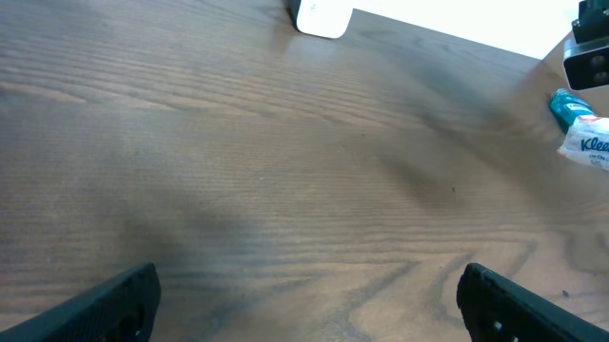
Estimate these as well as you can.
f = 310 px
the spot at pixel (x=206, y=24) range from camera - 40 centimeters
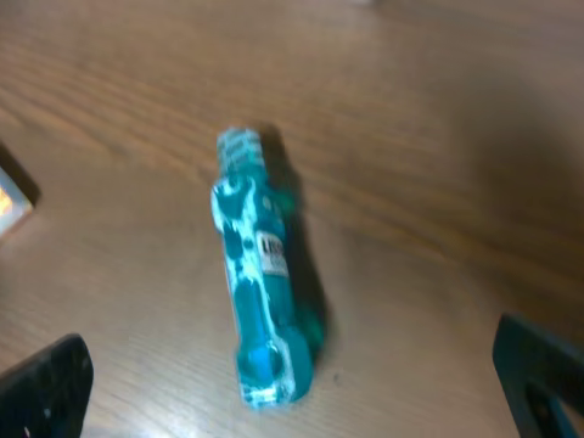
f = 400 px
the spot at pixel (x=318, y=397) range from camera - 26 centimeters
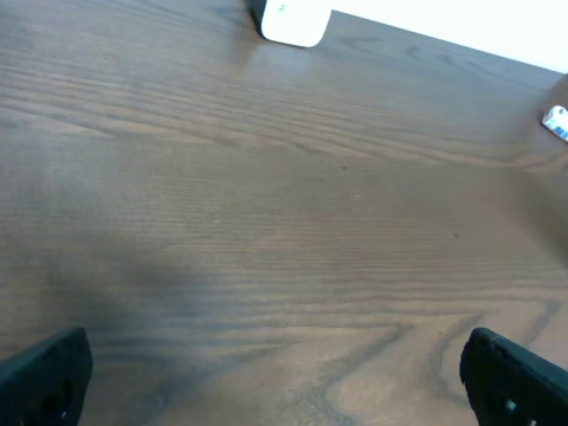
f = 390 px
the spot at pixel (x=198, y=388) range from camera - 21 centimeters
